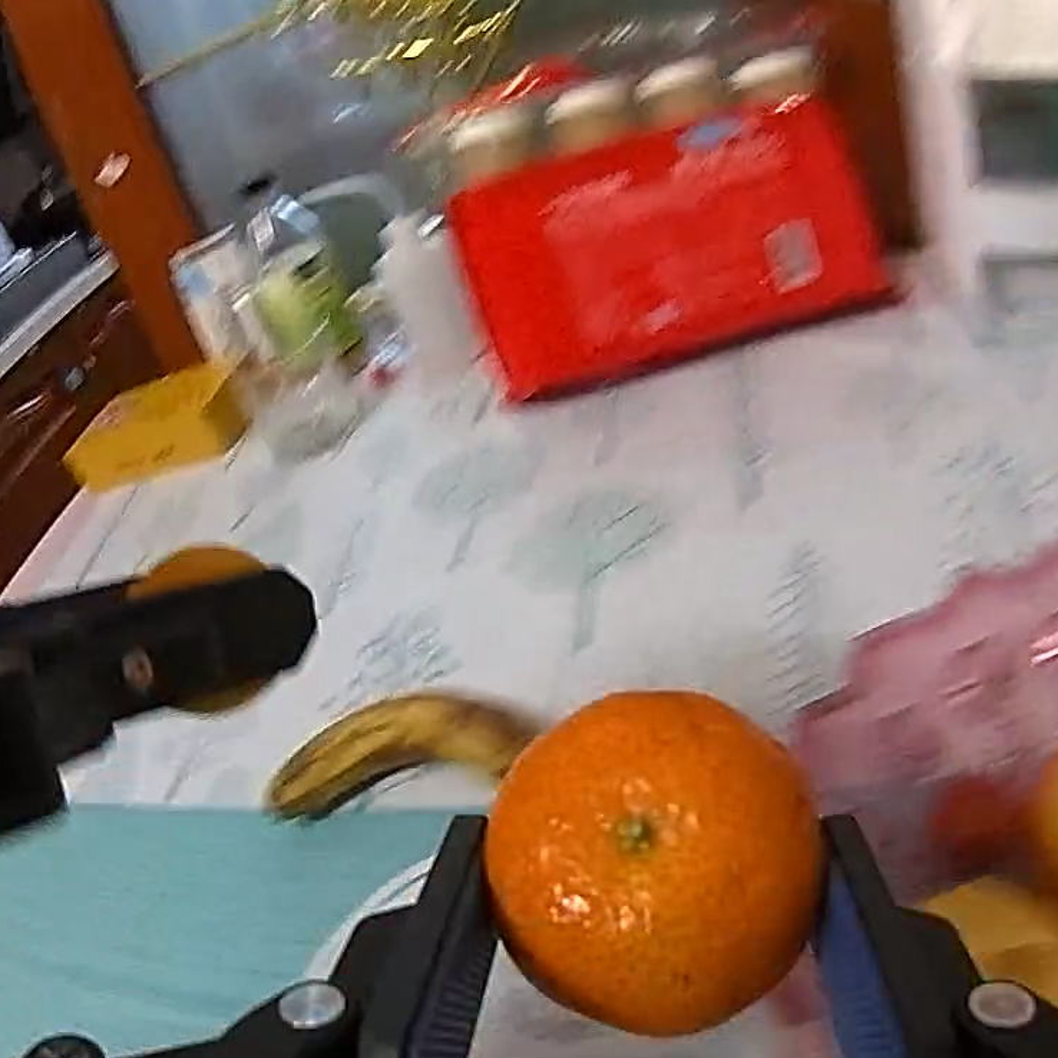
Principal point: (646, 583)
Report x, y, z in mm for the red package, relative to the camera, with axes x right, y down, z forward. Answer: (-10, -232, 541)
